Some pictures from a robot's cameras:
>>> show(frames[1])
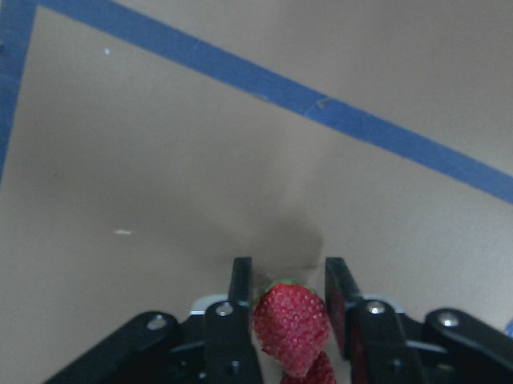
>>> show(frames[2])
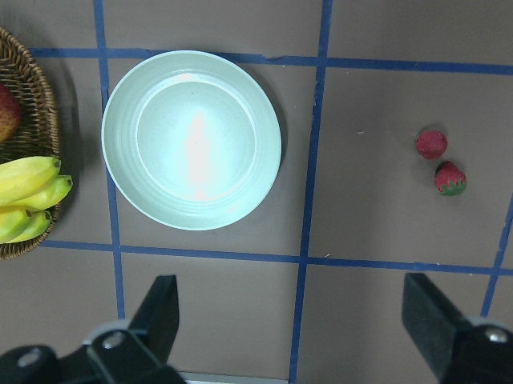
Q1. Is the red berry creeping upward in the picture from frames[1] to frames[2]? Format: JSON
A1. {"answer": "yes"}

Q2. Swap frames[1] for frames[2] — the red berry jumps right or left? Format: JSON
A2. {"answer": "right"}

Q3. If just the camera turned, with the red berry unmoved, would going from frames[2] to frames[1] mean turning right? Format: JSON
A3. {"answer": "yes"}

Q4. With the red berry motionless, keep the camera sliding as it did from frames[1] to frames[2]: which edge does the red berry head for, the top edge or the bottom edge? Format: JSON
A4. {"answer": "the top edge"}

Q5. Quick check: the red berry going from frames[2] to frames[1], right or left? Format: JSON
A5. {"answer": "left"}

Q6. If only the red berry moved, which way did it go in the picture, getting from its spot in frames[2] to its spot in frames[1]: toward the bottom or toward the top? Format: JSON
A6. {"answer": "toward the bottom"}

